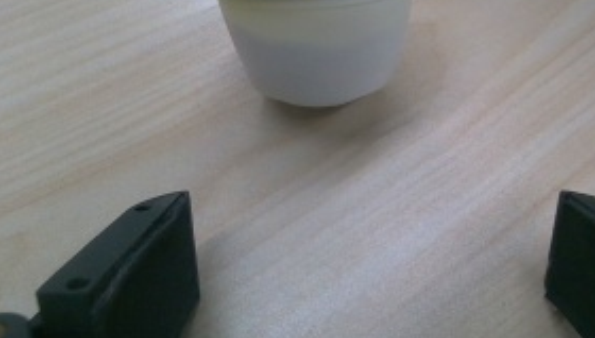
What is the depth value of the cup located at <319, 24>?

97 mm from the camera.

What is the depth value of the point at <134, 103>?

137 mm from the camera.

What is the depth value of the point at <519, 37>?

143 mm from the camera.

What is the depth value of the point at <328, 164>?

123 mm from the camera.

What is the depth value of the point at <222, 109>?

134 mm from the camera.

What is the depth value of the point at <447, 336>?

98 mm from the camera.

